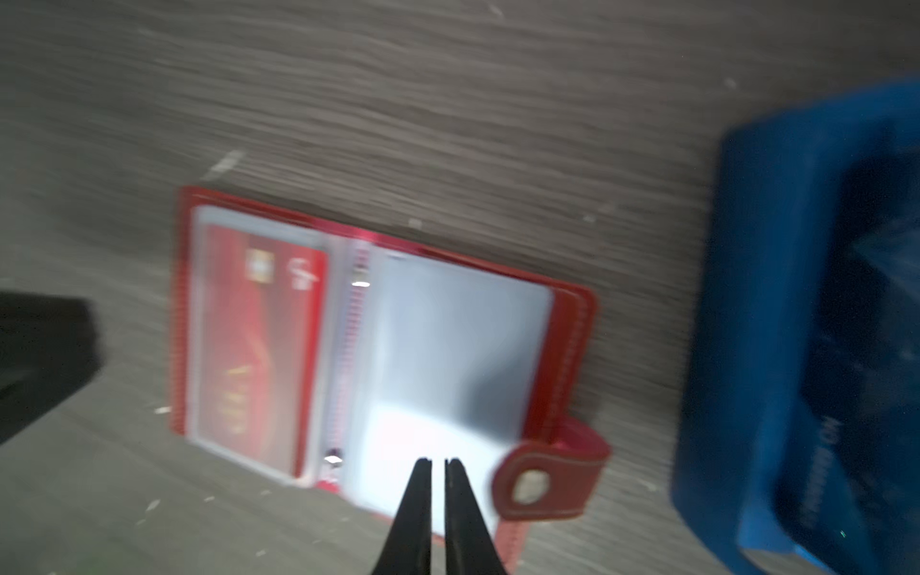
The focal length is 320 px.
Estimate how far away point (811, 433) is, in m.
0.075
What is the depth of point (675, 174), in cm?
9.0
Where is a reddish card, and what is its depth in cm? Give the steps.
Pixel: (263, 278)
Edge pixels: (241, 455), (264, 237)
Apparent size = √((264 − 241)² + (455 − 237)²) = 219 px
Actual size ≈ 8.2 cm
Depth = focal length × actual size ÷ apparent size = 320 × 8.2 ÷ 219 = 12.0 cm
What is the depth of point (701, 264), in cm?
9.1
